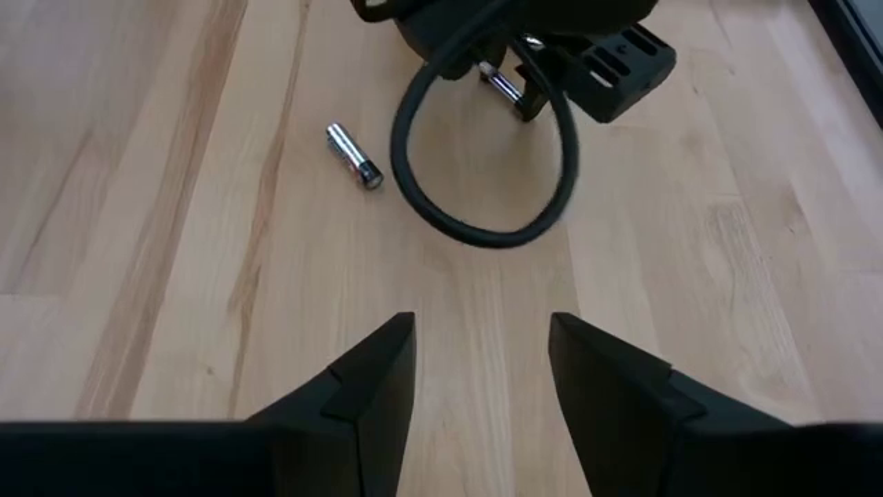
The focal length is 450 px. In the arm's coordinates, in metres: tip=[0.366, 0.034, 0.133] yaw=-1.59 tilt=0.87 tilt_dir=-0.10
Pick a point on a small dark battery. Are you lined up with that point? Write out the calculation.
Small dark battery: pixel (341, 142)
Where the gripper would land if lowered straight down: (436, 419)
Error right in the image ≈ -0.066 m
Error up in the image ≈ 0.164 m
Image right, in the arm's axes = (cos(yaw), sin(yaw)) = (cos(-1.59), sin(-1.59)) = (-0.019, -1.000)
Image up, in the arm's axes = (-sin(yaw), cos(yaw)) = (1.000, -0.019)
Move = error right * image right + error up * image up = -0.066 * (-0.019, -1.000) + 0.164 * (1.000, -0.019) = (0.165, 0.063) m
New position = tip + move = (0.366, 0.034) + (0.165, 0.063) = (0.531, 0.097) m
Length of the move = sqrt(0.165^2 + 0.063^2) = 0.177 m
Lined up (within 0.02 m)? 0.177 >= 0.02, so no
